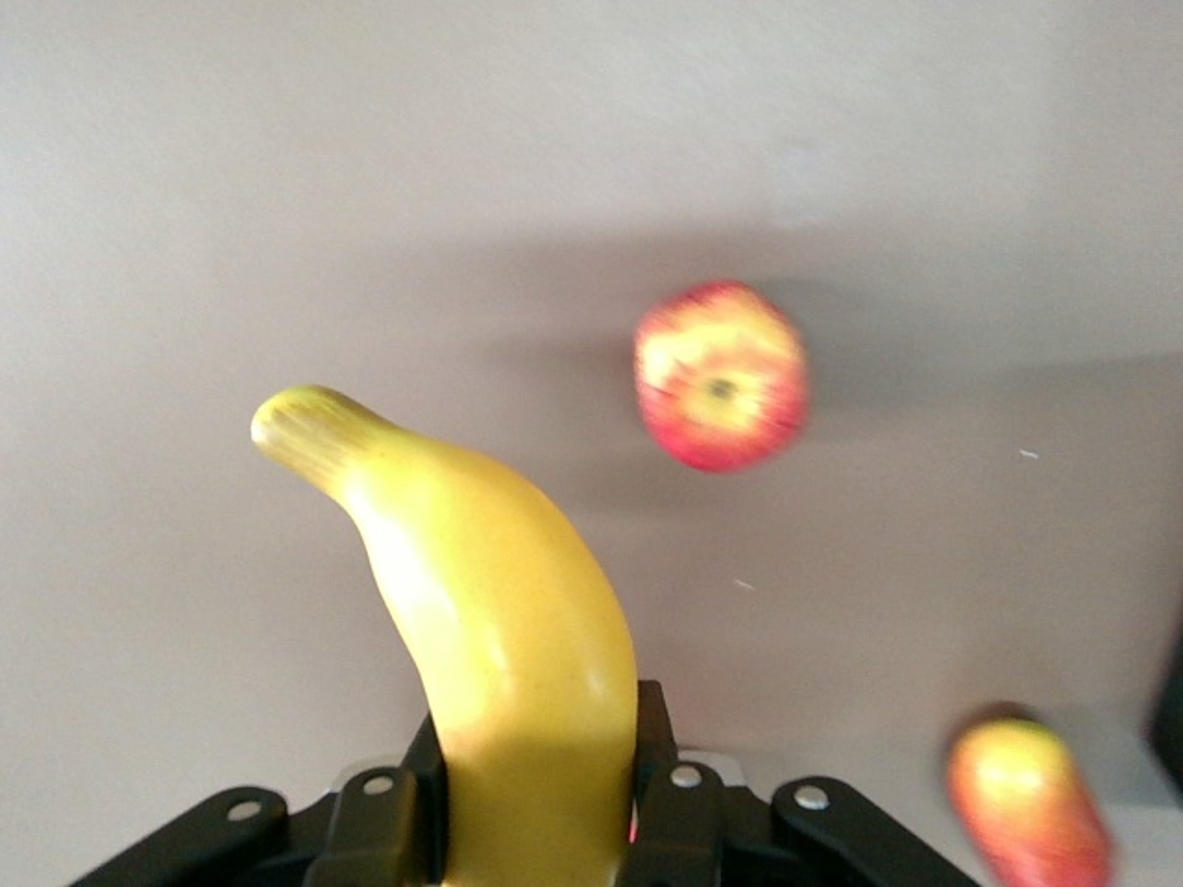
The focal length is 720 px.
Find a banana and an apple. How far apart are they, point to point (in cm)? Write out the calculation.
Banana: pixel (503, 605), depth ~ 12.1 cm
Apple: pixel (1021, 795), depth ~ 34.1 cm
Offset across the image ~ 26.0 cm
Depth offset = 34.1 - 12.1 = 22.0 cm
Distance = sqrt(offset across the image**2 + depth offset**2) = sqrt(26.0**2 + 22.0**2) = 34.1 cm
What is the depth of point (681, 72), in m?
0.280
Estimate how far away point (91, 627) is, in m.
0.428
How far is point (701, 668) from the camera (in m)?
0.388
